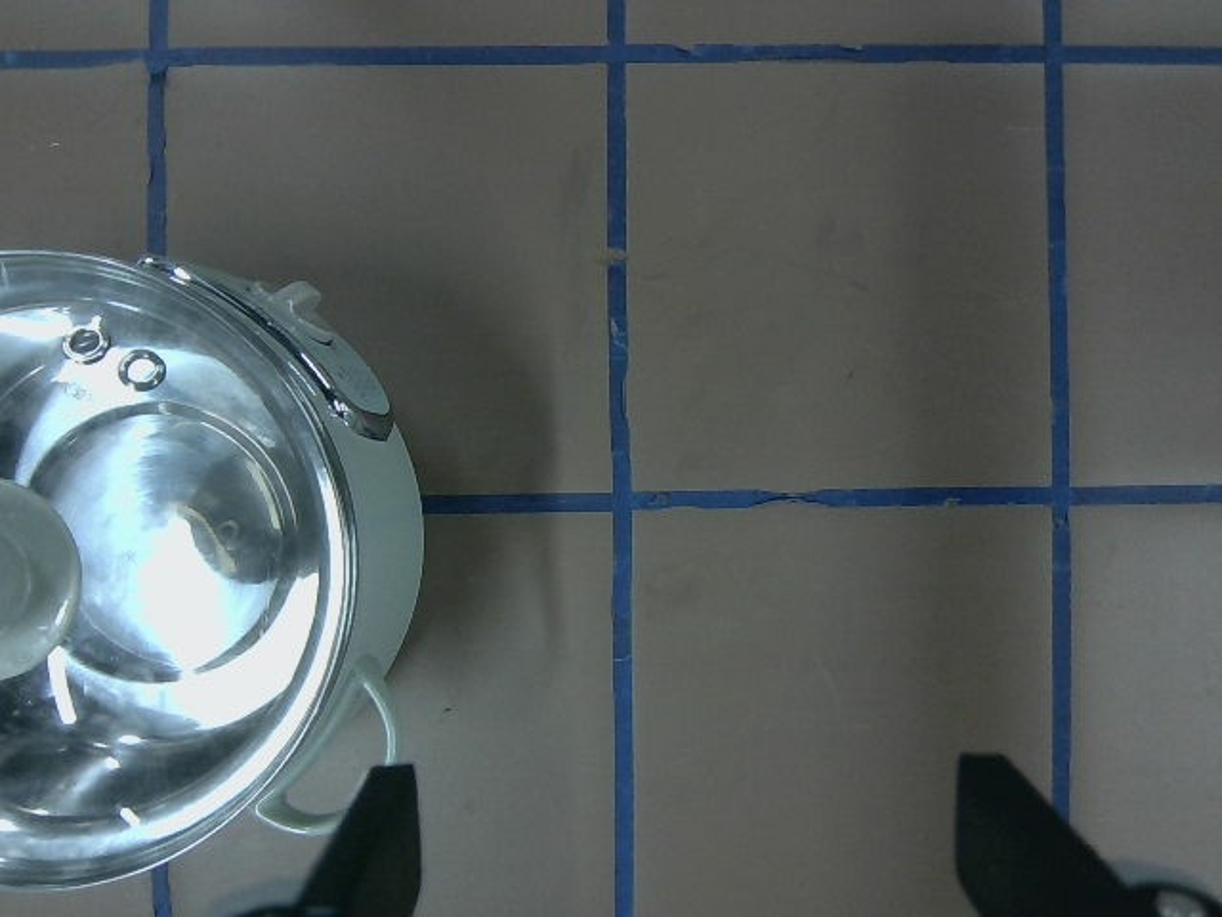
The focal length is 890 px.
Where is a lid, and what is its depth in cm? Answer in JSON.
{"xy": [176, 535], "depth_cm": 40.2}
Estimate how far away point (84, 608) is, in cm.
40.3
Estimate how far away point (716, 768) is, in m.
0.474
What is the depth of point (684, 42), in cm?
47.2
